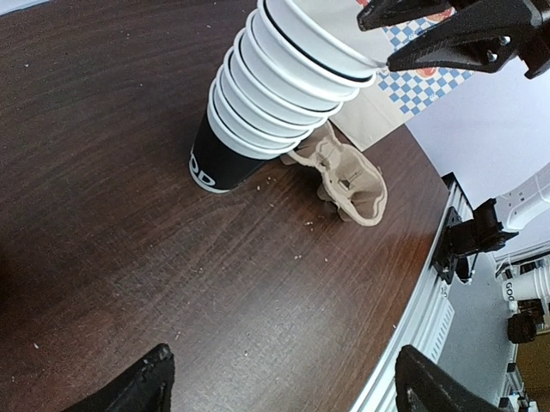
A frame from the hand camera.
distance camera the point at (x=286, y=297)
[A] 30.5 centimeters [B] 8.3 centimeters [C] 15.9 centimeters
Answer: [A]
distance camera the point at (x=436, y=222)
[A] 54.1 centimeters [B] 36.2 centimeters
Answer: [A]
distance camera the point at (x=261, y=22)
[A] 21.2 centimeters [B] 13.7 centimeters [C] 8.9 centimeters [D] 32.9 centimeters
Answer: [B]
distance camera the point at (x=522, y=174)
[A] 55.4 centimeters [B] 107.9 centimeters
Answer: [A]
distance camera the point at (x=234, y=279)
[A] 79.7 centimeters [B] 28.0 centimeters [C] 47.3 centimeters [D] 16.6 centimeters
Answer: [B]
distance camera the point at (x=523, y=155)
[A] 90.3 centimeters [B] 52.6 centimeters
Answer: [B]
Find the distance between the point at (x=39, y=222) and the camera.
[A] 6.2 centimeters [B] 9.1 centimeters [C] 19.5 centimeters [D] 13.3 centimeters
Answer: [C]
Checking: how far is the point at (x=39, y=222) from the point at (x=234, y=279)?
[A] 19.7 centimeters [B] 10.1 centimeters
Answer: [A]
